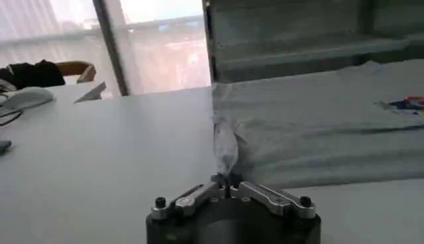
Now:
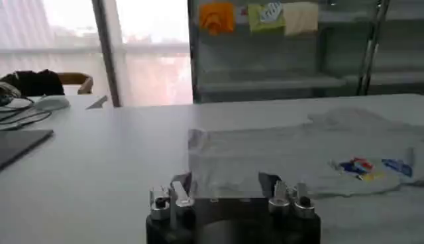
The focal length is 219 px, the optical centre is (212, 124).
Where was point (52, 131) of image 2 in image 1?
[10, 143]
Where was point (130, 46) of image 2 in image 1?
[133, 27]
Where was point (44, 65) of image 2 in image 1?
[45, 56]
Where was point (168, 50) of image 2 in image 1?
[177, 25]
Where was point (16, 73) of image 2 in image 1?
[10, 66]
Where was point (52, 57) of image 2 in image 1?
[52, 46]
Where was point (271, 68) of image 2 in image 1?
[302, 36]
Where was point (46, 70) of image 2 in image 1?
[43, 61]
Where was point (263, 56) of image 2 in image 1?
[292, 22]
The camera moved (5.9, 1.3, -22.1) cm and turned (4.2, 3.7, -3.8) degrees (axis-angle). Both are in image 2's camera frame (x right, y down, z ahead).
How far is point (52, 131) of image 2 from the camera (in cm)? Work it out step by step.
Same point in image 1: (10, 143)
Lens distortion: small
Corrected for the turn = (10, 143) rotated by (-4.2, -3.7, 3.8) degrees = (-21, 146)
Disparity in x = -21 - 52 = -73 px
Pixels from centre = -21 - 212 = -233 px
Depth = (focal length × move right - pixels from centre × move ahead) / disparity = (219 × 5.9 - (-233) × (-22.1)) / (-73) = (1292.1 - 5149.3) / (-73) = -3857.2 / (-73) = 52.8 cm
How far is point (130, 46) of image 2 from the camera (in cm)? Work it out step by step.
Same point in image 1: (133, 27)
Lens distortion: small
Corrected for the turn = (133, 27) rotated by (-4.2, -3.7, 3.8) degrees = (125, 38)
Disparity in y = 38 - 46 = -8 px, too small to triangulate
Estimated depth ≈ 173.9 cm
